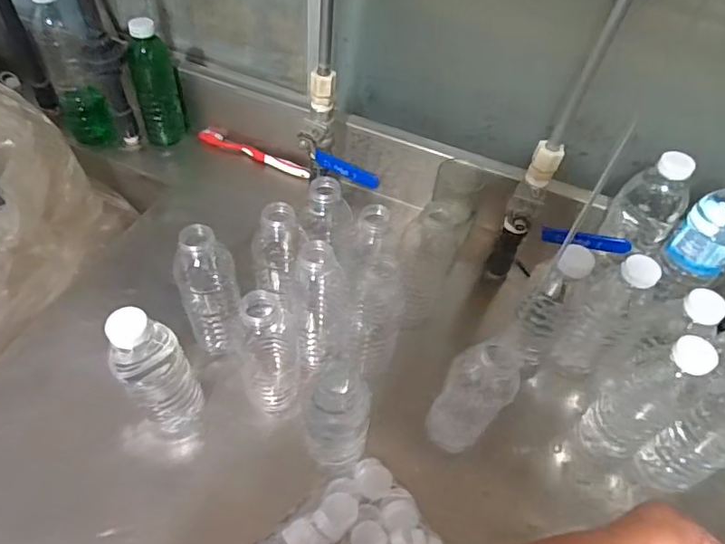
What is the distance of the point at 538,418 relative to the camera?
646 millimetres

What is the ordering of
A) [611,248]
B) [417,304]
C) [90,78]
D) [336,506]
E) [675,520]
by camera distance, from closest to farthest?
[675,520]
[336,506]
[611,248]
[417,304]
[90,78]

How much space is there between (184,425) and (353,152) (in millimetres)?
398

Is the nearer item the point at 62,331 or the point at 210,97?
the point at 62,331

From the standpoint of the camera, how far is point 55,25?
2.283 feet

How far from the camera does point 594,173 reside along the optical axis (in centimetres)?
68.9

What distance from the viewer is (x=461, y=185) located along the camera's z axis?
666 millimetres

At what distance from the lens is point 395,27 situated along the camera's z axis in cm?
70.0

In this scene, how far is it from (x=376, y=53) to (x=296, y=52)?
6.08 inches

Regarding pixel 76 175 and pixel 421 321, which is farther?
pixel 76 175

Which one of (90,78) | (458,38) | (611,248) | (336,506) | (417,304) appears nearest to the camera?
(336,506)

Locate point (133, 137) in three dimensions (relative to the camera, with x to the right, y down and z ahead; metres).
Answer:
(-0.342, -0.202, 0.786)

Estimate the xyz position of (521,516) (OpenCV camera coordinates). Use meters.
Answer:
(0.164, 0.252, 0.555)

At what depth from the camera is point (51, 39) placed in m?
0.700

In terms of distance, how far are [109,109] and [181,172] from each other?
13.5cm

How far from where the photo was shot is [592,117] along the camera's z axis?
640 millimetres

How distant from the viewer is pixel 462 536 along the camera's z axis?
21.22 inches

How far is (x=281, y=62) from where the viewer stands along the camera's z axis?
2.762ft

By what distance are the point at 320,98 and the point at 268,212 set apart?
0.167 m

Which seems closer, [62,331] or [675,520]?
[675,520]

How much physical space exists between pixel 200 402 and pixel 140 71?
0.458 m

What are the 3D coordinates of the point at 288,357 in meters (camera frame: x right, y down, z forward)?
(-0.078, 0.089, 0.554)

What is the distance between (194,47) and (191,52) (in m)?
0.015
